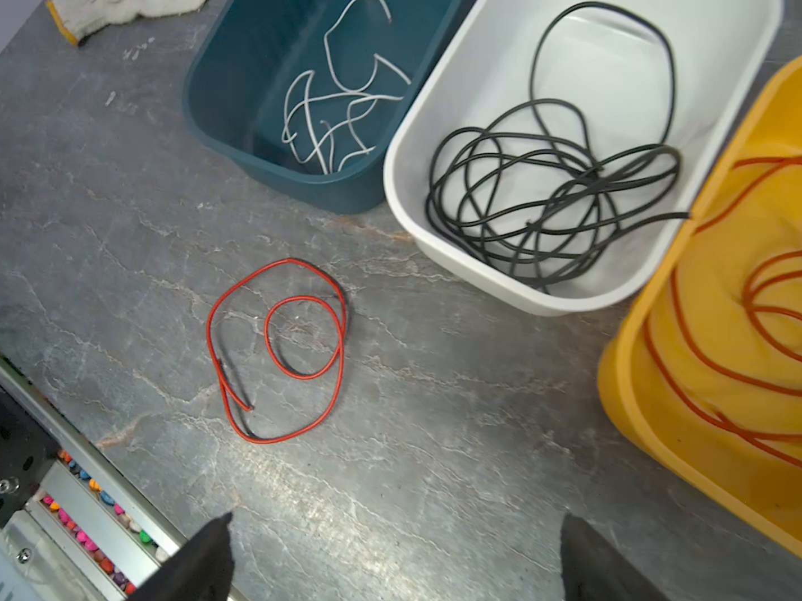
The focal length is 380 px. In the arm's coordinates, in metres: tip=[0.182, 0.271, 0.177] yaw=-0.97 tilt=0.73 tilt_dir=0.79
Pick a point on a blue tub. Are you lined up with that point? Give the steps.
Blue tub: pixel (263, 40)
Where the gripper would land, going straight down: (431, 466)
Gap right in the picture ≈ -0.128 m
Gap up in the picture ≈ 0.312 m
Picture right, in the arm's axes = (cos(yaw), sin(yaw)) = (cos(-0.97), sin(-0.97)) = (0.565, -0.825)
Picture up, in the arm's axes = (-sin(yaw), cos(yaw)) = (0.825, 0.565)
Move = gap right × picture right + gap up × picture up = -0.128 × (0.565, -0.825) + 0.312 × (0.825, 0.565) = (0.185, 0.282) m
Target = tip + move = (0.182, 0.271) + (0.185, 0.282) = (0.367, 0.553) m
Length of the move = √(0.185² + 0.282²) = 0.337 m
Lined up (within 0.02 m)? 0.337 ≥ 0.02, so no
